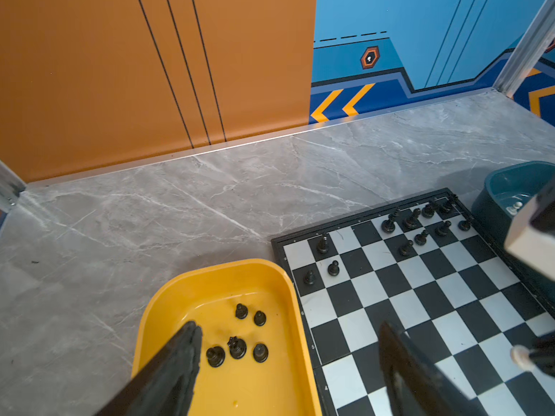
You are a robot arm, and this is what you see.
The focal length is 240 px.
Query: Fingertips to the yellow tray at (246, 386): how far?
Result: 9.1 inches
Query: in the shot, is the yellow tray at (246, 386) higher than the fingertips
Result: no
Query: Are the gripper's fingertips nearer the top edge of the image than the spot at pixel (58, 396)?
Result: yes
